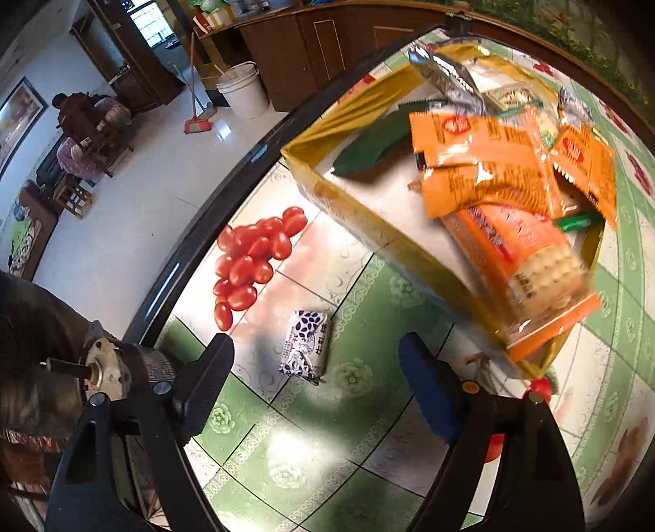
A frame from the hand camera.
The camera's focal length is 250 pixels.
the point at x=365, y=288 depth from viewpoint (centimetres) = 13.8
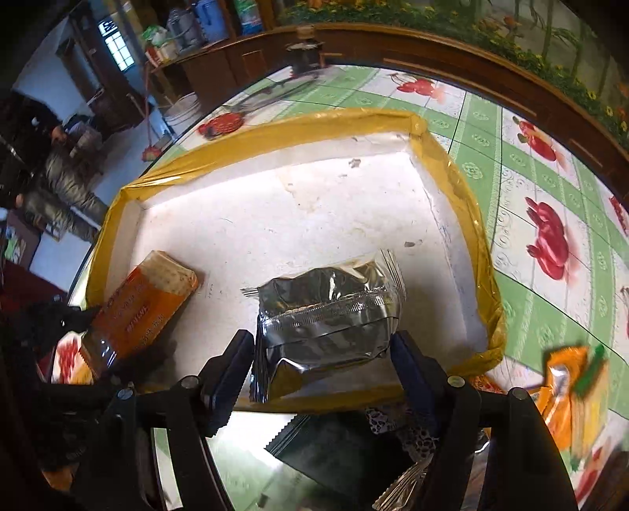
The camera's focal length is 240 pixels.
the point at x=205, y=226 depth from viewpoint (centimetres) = 19.1
